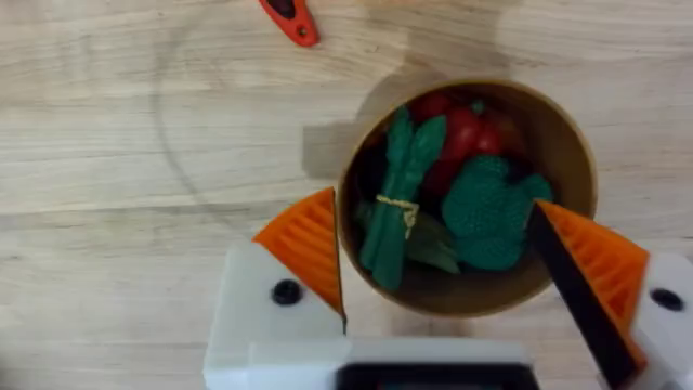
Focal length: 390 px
Query: Of the slim dark green vegetable at [395, 200] and point [323, 119], which lies nearer to the camera?
Result: slim dark green vegetable at [395, 200]
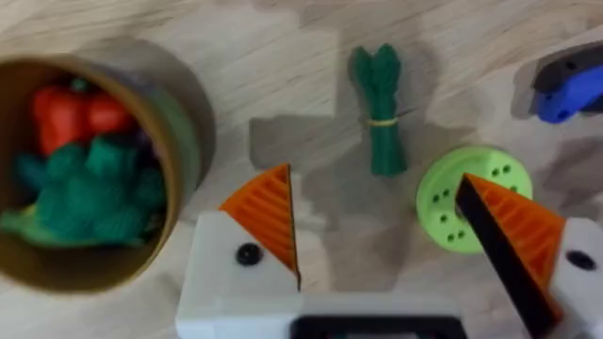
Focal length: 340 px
Query: Of the vegetable at [381, 107] and the bucket at [179, 132], which lies nearer to the camera?
Result: bucket
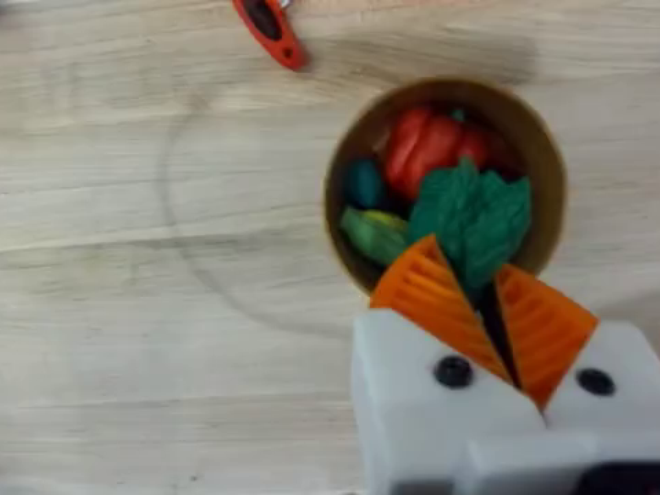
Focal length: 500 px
Query: Of point [634, 112] and point [128, 311], which lies nearer to the camera?
Result: point [634, 112]
